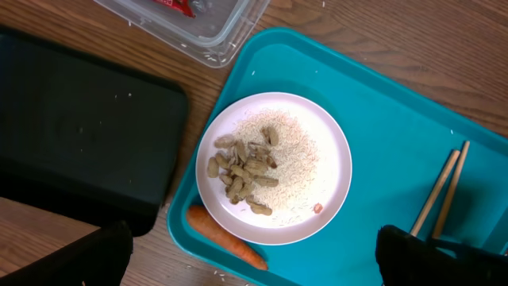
[request] fingertips—the white plate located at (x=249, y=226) distance? Answer in cm. Reply in plain English.
[reply] Around 24.6 centimetres to the white plate.
[request] Distance between end-effector fingertips and the teal tray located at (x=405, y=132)? Answer in cm. Reply in plain English.
[reply] Around 30.0 centimetres to the teal tray.
[request] Is the carrot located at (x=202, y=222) sitting left or right of the fingertips? Reply in plain English.
[reply] left
[request] Compute the distance along the gripper's forward axis from the finger tips to the carrot. Answer in cm. Reply in plain English.
[reply] 16.8 centimetres or so.
